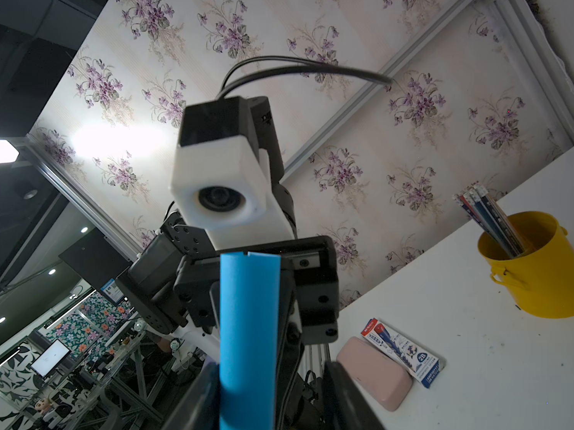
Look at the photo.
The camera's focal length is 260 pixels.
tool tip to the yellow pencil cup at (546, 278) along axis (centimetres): 22.1
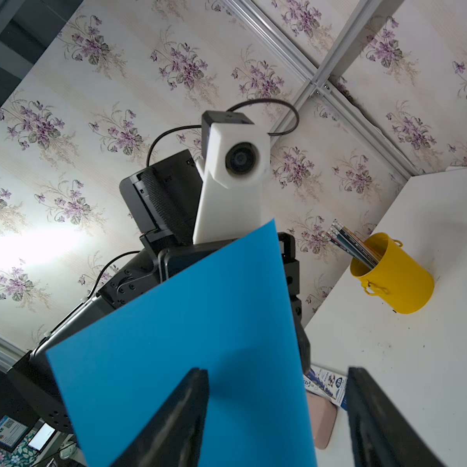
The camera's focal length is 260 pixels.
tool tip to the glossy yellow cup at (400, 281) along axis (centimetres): 30.6
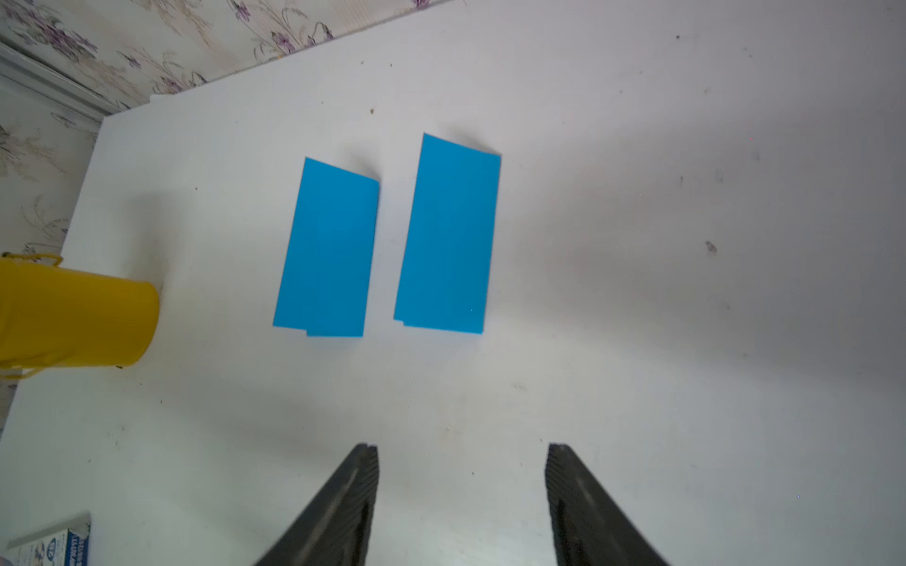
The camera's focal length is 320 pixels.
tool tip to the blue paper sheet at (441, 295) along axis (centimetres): 11.3
